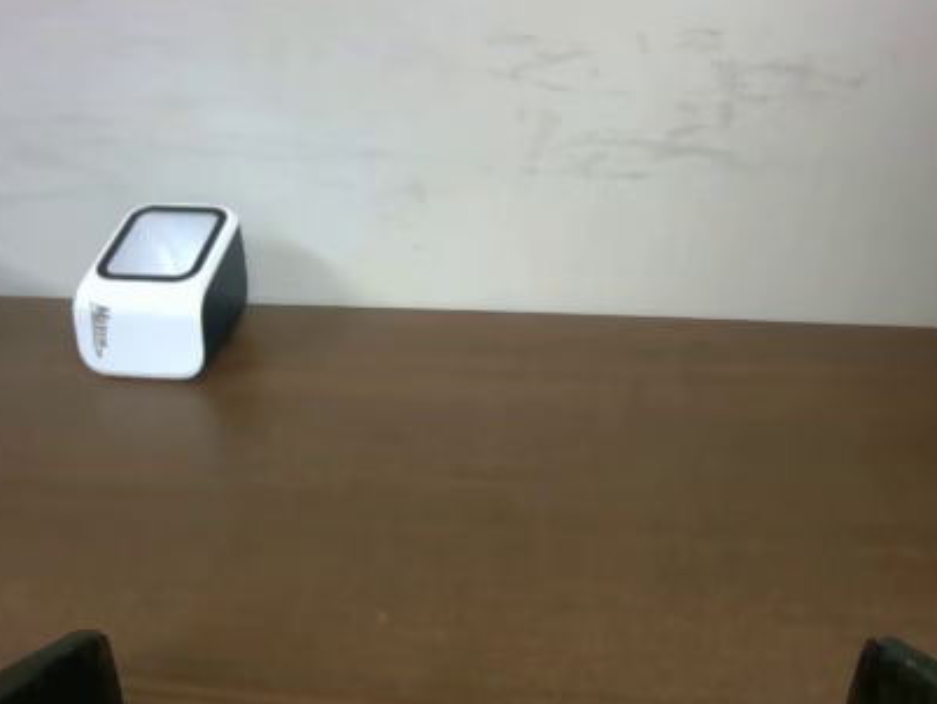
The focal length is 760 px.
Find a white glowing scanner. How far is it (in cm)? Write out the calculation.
Pixel: (164, 292)
Endpoints: (78, 292), (245, 292)
Apparent size = 245 - 78 = 167 px
Real size ≈ 11.7 cm
Depth = focal length · real size / apparent size = 760 · 11.7 / 167 = 53.2 cm
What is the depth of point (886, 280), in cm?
59.9
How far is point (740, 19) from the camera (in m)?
0.518
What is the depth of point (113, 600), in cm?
34.1
